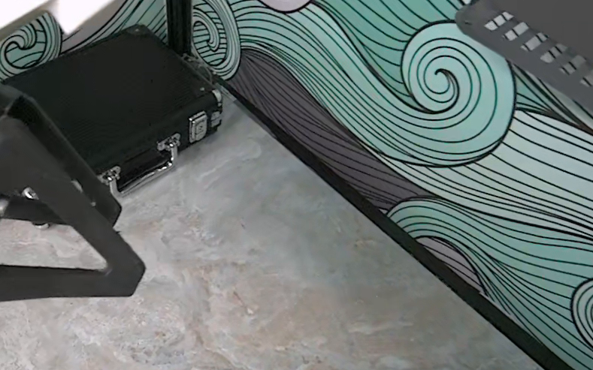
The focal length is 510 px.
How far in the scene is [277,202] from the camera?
701 millimetres

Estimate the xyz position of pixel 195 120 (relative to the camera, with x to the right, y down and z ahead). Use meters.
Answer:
(-0.141, -0.080, 0.694)

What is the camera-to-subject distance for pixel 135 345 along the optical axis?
1.730ft

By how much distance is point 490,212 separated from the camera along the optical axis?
618 mm

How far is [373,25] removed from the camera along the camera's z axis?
2.046ft

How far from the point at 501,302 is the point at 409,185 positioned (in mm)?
174

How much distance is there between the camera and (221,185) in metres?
0.70

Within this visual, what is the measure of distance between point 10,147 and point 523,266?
581 mm

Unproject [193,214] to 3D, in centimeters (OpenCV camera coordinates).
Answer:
(-13.8, 3.8, 66.0)

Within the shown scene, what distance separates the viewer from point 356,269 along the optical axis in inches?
25.80

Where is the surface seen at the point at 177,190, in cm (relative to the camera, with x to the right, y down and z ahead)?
(-16.4, 0.8, 67.9)

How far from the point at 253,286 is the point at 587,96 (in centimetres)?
38.7

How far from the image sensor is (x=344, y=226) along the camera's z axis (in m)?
0.69

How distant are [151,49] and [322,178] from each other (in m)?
0.31

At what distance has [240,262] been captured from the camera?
2.055 feet

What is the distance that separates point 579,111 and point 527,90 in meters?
0.05

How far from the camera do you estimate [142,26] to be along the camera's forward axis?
0.78 metres

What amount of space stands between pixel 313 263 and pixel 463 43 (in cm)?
28.1
